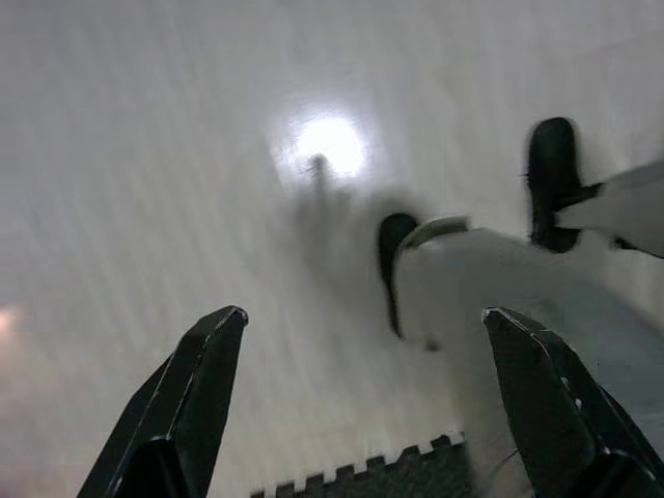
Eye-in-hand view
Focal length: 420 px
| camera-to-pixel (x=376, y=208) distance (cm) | 63 |
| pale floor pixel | (x=157, y=156) |
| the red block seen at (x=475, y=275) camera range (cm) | Not in view. |
